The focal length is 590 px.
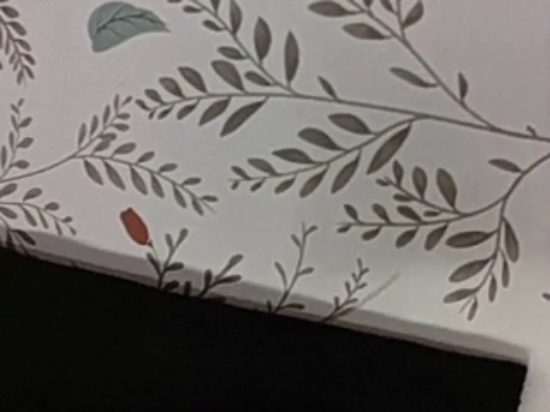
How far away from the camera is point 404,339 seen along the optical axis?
122 mm

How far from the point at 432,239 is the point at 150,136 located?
68 mm

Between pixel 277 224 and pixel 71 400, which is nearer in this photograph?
pixel 277 224

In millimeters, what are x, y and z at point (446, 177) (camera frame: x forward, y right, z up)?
(110, 33, 5)

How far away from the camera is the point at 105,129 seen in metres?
0.139

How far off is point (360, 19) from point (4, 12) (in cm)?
10.0

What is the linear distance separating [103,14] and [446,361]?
0.365 feet

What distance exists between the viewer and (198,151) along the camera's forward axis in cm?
13.0

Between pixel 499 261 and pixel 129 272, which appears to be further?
pixel 129 272

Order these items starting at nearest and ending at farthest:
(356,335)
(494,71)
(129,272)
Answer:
1. (494,71)
2. (356,335)
3. (129,272)

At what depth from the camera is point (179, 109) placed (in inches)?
5.10

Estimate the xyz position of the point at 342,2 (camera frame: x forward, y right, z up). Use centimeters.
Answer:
(11.0, 1.3, 4.0)

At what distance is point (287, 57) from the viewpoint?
0.117m

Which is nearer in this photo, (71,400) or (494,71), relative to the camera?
(494,71)

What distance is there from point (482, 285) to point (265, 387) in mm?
55

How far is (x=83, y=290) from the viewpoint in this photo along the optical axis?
0.150m

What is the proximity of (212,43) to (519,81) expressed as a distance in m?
0.065

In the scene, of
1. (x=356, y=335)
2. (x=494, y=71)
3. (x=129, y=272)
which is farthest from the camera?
(x=129, y=272)

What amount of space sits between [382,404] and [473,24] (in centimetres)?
8.2

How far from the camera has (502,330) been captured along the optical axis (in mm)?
113

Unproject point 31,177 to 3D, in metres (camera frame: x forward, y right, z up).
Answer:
(0.152, -0.067, 0.007)

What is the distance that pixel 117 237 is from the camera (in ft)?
0.474

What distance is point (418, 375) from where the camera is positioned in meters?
0.119
